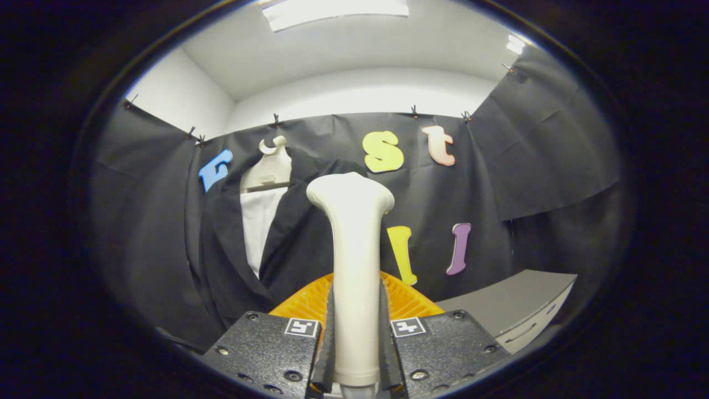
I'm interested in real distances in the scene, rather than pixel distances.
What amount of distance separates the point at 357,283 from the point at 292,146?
901 millimetres

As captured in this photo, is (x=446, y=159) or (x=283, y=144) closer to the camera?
(x=283, y=144)

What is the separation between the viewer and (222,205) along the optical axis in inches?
11.04

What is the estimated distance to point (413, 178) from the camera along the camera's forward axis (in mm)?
815

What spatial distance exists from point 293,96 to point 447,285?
2011 millimetres

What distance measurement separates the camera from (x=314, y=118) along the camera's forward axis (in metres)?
0.895

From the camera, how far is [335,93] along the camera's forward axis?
48.37 inches

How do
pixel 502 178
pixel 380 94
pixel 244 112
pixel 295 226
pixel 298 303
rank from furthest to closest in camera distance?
pixel 244 112 > pixel 380 94 > pixel 502 178 > pixel 295 226 > pixel 298 303

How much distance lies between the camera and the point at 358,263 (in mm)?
117

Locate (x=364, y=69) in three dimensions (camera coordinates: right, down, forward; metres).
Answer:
(0.052, -1.503, 1.277)

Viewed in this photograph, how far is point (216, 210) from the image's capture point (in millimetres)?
271

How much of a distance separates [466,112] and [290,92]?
1.559m

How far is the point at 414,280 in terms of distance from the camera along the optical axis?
678 millimetres

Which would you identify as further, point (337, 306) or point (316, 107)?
point (316, 107)

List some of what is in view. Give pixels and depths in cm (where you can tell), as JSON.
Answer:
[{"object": "white shirt", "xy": [259, 227], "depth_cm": 29.6}, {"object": "black cloth wall", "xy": [487, 182], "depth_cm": 81.5}, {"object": "pale hanger", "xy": [269, 166]}, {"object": "bright light panel", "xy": [335, 11]}]

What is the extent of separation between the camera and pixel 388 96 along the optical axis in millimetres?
1119

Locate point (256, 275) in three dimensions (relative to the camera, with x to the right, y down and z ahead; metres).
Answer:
(-0.185, 0.151, 0.256)

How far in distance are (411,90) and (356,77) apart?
1.806ft
